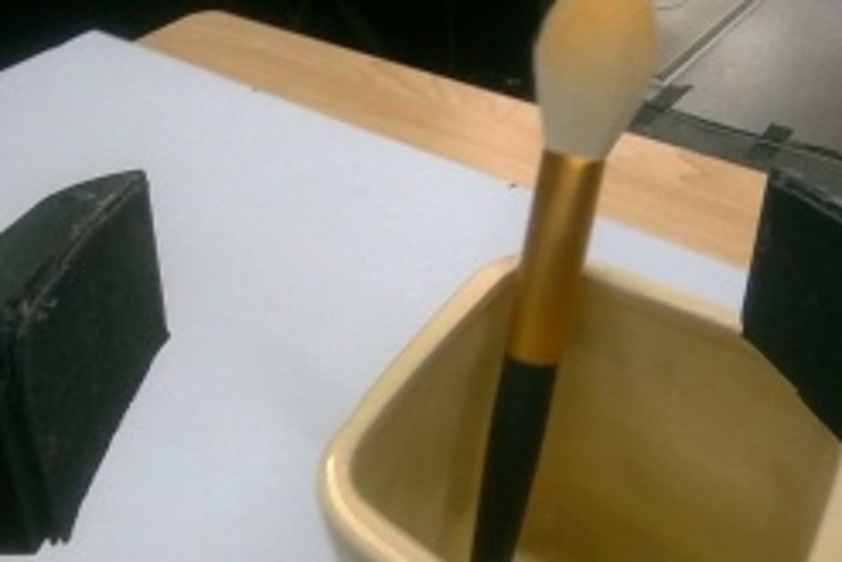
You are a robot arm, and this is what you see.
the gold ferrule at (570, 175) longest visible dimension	2 in.
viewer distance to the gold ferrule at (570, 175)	6 in.
